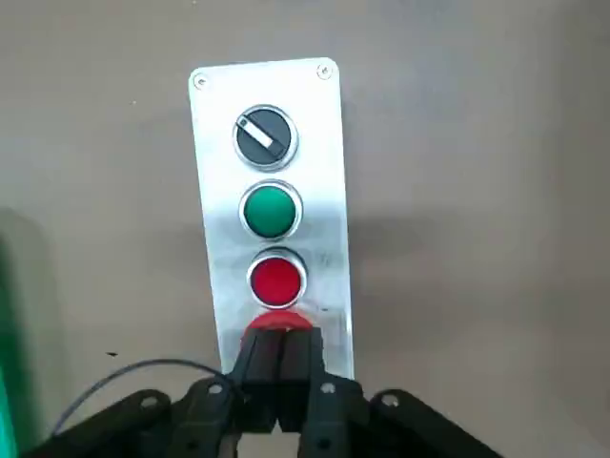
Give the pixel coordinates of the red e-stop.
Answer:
[278,323]

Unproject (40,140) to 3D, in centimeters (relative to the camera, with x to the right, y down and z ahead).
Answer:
(-18.0, -6.2, 24.6)

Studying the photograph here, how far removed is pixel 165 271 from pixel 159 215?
0.130ft

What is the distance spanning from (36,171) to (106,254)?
0.072m

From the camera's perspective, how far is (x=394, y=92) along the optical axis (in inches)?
9.18

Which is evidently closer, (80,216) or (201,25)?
(201,25)

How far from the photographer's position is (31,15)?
0.765 feet

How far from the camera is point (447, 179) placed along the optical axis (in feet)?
0.790

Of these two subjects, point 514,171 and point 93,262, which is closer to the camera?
point 514,171

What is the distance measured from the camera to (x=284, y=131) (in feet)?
0.540

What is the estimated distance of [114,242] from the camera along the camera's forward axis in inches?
10.08

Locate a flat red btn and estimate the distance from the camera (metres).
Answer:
[276, 281], 0.173 metres

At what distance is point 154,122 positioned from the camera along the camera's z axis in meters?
0.241

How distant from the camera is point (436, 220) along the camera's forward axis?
245 millimetres

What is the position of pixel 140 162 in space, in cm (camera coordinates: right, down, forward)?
(-11.2, -4.7, 24.6)

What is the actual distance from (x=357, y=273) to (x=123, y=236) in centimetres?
16.4

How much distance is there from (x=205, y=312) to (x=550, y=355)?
0.246 metres

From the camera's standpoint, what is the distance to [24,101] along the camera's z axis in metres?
0.242

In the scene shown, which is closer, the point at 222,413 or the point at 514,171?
the point at 222,413
